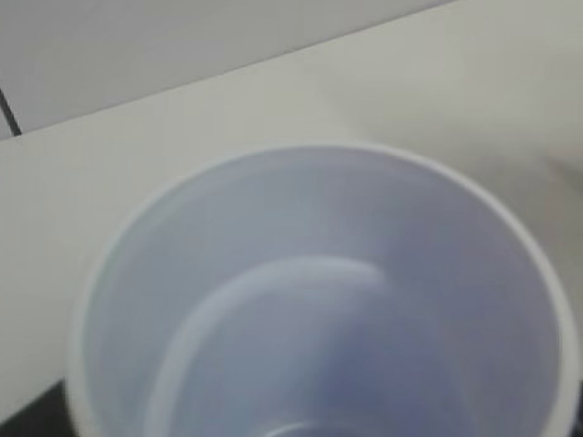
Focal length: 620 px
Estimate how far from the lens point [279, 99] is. 40.7 centimeters
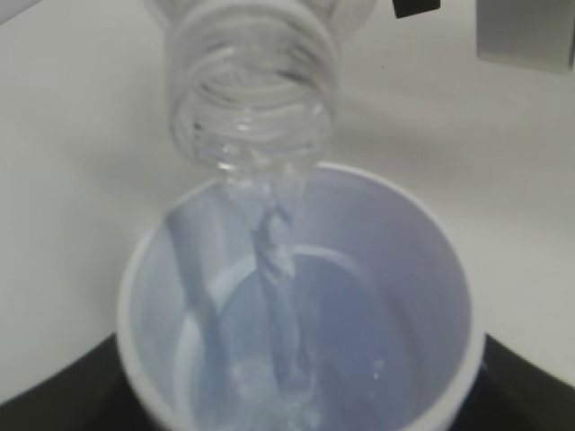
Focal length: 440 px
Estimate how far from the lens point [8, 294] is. 22.6 centimeters
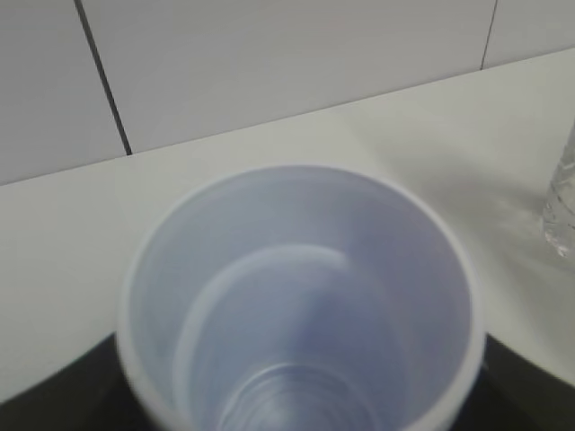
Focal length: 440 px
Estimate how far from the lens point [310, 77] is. 43.3 centimeters
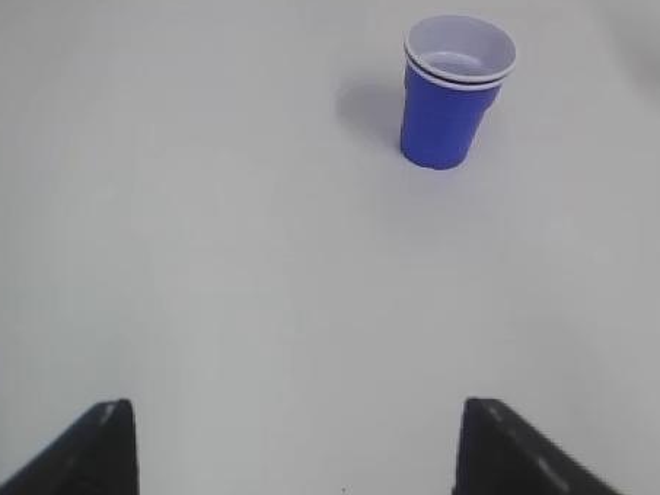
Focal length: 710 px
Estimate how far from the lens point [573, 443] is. 39.4 centimeters
